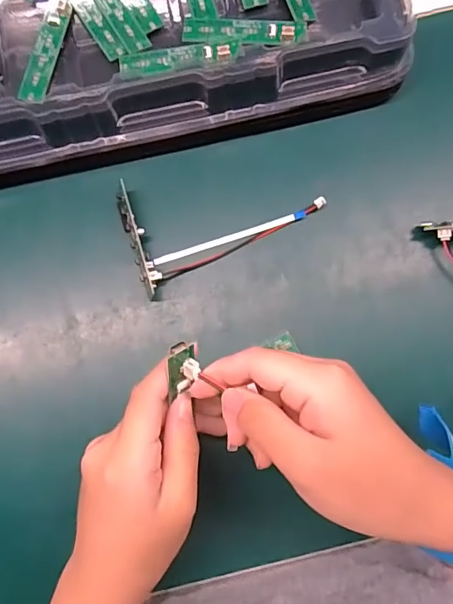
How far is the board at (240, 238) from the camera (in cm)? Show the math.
Edges: (146, 293), (324, 196)
Actual size ~ 14.1 cm
Size in pixels = sqrt((324 - 146)**2 + (293 - 196)**2) = 203 px
Focal length ~ 470 px
Depth = focal length * actual size / size in pixels = 470 * 14.1 / 203 = 32.6 cm
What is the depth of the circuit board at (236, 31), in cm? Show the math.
Edges: (183, 29), (304, 33)
Actual size ~ 8.2 cm
Size in pixels = sqrt((304 - 183)**2 + (33 - 29)**2) = 121 px
Depth = focal length * actual size / size in pixels = 470 * 8.2 / 121 = 31.9 cm
